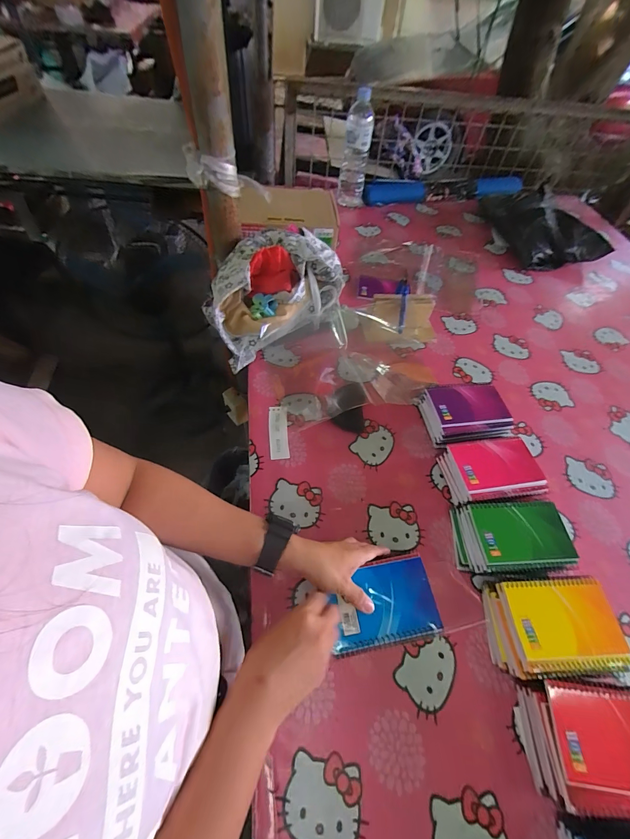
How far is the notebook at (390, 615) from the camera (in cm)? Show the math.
Opposite edges: (333, 650), (442, 625)
Physical size ≈ 13.4 cm
Size in pixels = √((442 - 333)² + (650 - 625)²) = 112 px
Focal length ≈ 330 px
Distance from the camera = focal length × physical size / size in pixels = 330 × 13.4 / 112 = 39.5 cm
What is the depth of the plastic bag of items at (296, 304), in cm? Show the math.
Opposite edges: (207, 320), (336, 254)
Physical size ≈ 30.5 cm
Size in pixels = √((336 - 207)² + (320 - 254)²) = 145 px
Distance from the camera = focal length × physical size / size in pixels = 330 × 30.5 / 145 = 69.4 cm
